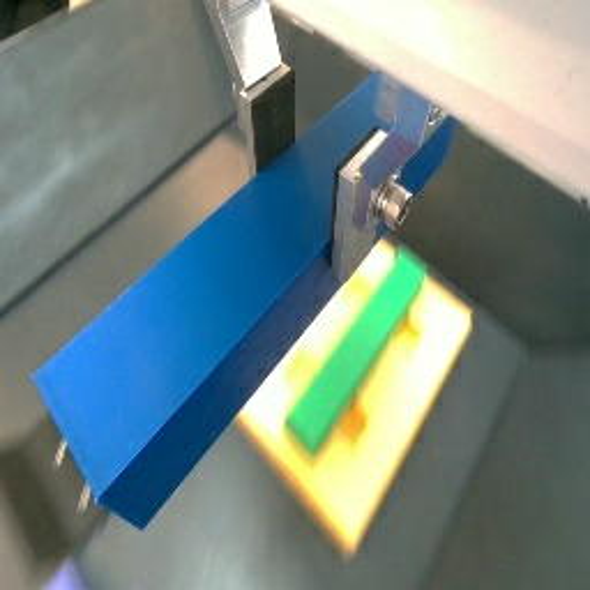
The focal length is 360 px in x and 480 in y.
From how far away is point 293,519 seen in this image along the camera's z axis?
371 millimetres

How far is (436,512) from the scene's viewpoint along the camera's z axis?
373 millimetres

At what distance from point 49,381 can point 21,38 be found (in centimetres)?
56.2

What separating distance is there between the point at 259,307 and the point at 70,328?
448 mm

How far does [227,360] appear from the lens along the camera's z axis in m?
0.108

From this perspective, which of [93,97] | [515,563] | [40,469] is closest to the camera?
[515,563]

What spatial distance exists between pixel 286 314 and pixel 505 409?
1.305 feet

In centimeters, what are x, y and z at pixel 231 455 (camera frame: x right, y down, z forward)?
(-6.3, 13.4, 39.8)

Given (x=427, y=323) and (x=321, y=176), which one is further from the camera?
(x=427, y=323)

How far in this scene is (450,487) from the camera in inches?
15.12

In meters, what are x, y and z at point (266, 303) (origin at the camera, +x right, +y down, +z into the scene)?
(-0.007, 0.002, 0.115)

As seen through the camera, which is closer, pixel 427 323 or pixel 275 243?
pixel 275 243

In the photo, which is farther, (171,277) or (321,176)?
(321,176)

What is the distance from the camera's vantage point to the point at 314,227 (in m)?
0.130

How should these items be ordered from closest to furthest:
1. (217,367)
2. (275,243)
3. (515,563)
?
(217,367) → (275,243) → (515,563)

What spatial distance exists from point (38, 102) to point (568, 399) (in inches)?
27.97

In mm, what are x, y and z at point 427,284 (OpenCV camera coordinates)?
(166, -9, 429)

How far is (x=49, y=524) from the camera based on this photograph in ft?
1.161

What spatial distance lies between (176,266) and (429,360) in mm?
333

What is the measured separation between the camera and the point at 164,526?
0.368 metres

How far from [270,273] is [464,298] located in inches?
17.15

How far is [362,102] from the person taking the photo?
0.534 feet

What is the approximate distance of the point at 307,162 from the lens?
145 millimetres
